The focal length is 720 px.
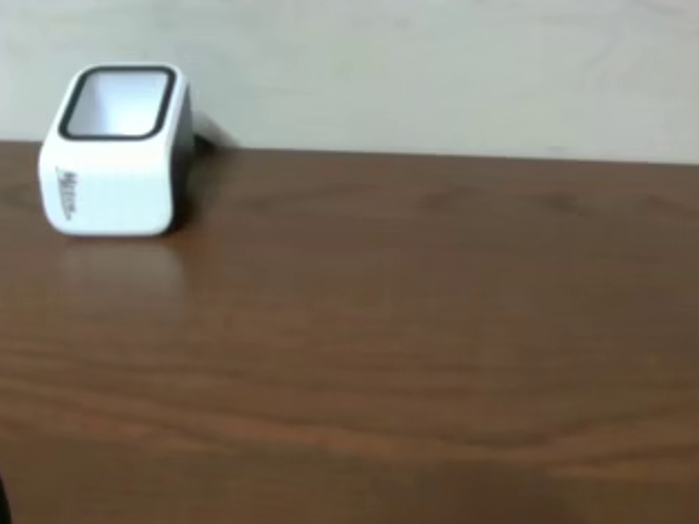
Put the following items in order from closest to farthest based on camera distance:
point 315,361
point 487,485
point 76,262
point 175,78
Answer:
point 487,485, point 315,361, point 76,262, point 175,78

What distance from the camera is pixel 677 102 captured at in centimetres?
54.9

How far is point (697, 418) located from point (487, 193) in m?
0.248

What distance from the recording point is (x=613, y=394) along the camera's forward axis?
0.345 metres

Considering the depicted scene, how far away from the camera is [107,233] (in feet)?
1.575

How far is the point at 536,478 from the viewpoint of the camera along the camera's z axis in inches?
11.86

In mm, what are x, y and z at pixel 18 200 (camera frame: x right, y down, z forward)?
(-247, -46, 538)

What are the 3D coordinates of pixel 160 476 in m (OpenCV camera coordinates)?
(-0.081, 0.092, 0.307)

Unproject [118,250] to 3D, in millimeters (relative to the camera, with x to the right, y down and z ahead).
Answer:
(-151, -7, 472)

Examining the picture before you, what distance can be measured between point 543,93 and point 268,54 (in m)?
0.218

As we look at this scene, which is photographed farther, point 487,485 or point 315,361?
point 315,361

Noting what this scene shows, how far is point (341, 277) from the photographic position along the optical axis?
44.0cm

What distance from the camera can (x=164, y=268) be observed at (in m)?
0.452

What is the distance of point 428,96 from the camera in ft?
1.869

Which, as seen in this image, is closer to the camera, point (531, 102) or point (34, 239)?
point (34, 239)

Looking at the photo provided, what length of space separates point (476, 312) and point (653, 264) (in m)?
0.128

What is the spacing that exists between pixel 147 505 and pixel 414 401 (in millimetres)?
129

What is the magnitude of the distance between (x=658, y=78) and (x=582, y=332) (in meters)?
0.260

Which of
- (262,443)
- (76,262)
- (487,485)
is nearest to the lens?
(487,485)

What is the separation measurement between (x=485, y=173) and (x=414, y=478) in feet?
1.033

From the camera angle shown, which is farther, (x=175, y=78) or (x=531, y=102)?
(x=531, y=102)

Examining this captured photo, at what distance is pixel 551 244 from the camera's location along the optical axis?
469 mm

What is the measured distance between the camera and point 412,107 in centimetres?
57.7
